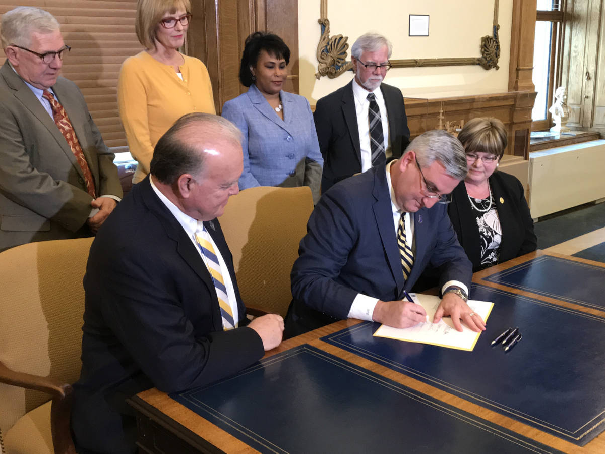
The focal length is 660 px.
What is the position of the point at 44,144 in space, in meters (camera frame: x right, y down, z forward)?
(-0.97, -0.31, 2.50)

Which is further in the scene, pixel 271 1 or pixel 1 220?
pixel 271 1

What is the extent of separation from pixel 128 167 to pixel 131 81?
1.05 m

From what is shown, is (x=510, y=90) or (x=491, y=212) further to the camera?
(x=510, y=90)

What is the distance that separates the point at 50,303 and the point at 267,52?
5.50ft

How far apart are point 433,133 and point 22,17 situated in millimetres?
1501

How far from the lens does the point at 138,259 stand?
61.7 inches

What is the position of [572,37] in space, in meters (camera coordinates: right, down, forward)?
(3.14, -2.20, 7.58)

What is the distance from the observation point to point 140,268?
61.5 inches

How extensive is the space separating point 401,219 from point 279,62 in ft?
3.98

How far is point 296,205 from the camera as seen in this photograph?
2691mm

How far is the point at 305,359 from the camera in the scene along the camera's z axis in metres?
1.67

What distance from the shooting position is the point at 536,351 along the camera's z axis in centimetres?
171

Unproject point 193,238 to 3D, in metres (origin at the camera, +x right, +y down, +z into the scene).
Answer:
(-0.29, 0.03, 1.78)

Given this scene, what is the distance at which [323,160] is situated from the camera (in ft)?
11.3

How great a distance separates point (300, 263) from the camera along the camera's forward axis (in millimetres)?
2145

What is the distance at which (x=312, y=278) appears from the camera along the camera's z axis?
2086 mm

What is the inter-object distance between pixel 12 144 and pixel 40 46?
0.36 m

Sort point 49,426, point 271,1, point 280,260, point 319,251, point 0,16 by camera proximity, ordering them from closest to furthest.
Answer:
point 49,426 → point 319,251 → point 280,260 → point 0,16 → point 271,1

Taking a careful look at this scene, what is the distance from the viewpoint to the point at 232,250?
8.09 ft

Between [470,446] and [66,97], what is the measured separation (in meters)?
2.08

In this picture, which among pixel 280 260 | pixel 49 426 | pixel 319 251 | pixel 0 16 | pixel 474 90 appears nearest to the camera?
pixel 49 426

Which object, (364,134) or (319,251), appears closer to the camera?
(319,251)
